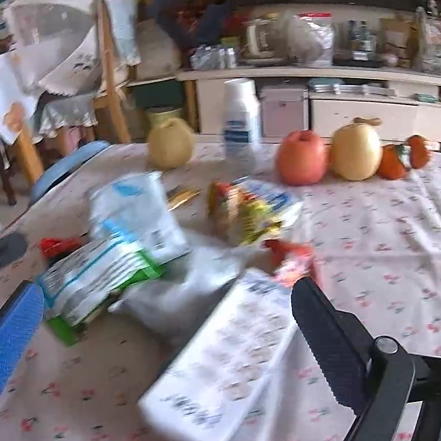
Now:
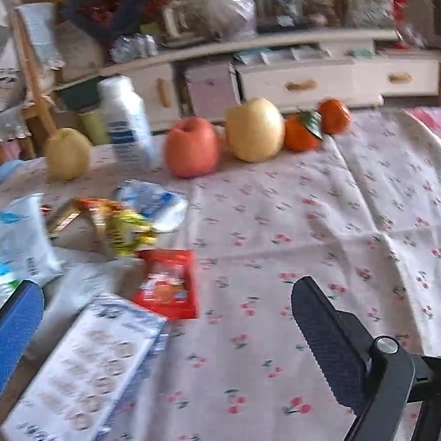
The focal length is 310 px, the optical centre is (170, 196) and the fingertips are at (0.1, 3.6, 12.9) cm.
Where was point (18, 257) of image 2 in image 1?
[141, 229]
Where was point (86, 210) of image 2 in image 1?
[220, 195]
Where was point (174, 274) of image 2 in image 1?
[302, 264]
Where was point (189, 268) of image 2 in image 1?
[313, 260]
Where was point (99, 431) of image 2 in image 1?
[254, 401]
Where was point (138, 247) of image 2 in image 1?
[262, 237]
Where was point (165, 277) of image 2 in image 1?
[295, 265]
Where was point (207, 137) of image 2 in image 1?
[320, 150]
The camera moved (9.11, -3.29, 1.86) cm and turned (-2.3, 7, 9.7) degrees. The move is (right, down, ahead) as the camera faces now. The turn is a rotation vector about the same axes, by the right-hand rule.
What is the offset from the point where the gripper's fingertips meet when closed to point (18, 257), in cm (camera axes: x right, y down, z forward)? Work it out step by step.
In image 1: (141, 229)
Lens distortion: too large to triangulate
Depth ≈ 27.7 cm
Right of the camera ≈ -15.1 cm
Down from the camera ≈ 6.1 cm
From the fingertips = (right, down, depth) - fingertips = (-15.1, 6.1, 27.7) - (0.1, 3.6, 12.9) = (-15.2, 2.5, 14.8) cm
Would the fingertips close on that exact spot? no
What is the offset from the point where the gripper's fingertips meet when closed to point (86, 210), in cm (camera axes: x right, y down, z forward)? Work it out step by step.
In image 1: (220, 195)
Lens distortion: small
With the camera's turn undone = (220, 195) rotated by (2.3, -7, -9.7) degrees = (180, 178)
Disparity in x = 180 - 86 = 94 px
Pixels from centre = 180 - 170 = 10 px
Depth = (focal length × move right - pixels from centre × move ahead) / disparity = (310 × 9.11 - 10 × 1.86) / 94 = (2824.1 - 18.6) / 94 = 2805.5 / 94 = 29.8 cm
Right of the camera ≈ -8.3 cm
Down from the camera ≈ 1.5 cm
From the fingertips = (right, down, depth) - fingertips = (-8.3, 1.5, 29.8) - (0.1, 3.6, 12.9) = (-8.4, -2.1, 16.9) cm
Would the fingertips close on that exact spot? no
